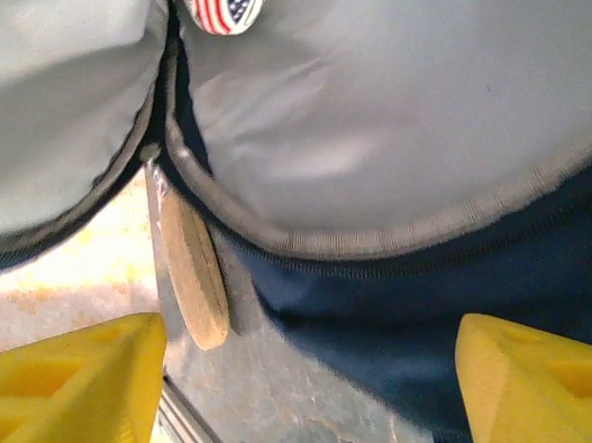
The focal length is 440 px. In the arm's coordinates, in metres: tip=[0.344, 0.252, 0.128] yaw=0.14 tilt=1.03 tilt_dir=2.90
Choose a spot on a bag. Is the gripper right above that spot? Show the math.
Bag: pixel (425, 146)
Spot straight below the gripper: (497, 274)
Gap right in the picture ≈ -0.037 m
Gap up in the picture ≈ 0.034 m
Picture right, in the arm's axes = (cos(yaw), sin(yaw)) = (cos(0.14), sin(0.14)) = (0.990, 0.140)
Picture up, in the arm's axes = (-sin(yaw), cos(yaw)) = (-0.140, 0.990)
Move = gap right × picture right + gap up × picture up = -0.037 × (0.990, 0.140) + 0.034 × (-0.140, 0.990) = (-0.041, 0.028) m
Goal = tip + move = (0.344, 0.252) + (-0.041, 0.028) = (0.303, 0.280) m
Length of the move = √((-0.041)² + 0.028²) = 0.050 m
Lined up (within 0.02 m)? 0.050 ≥ 0.02, so no
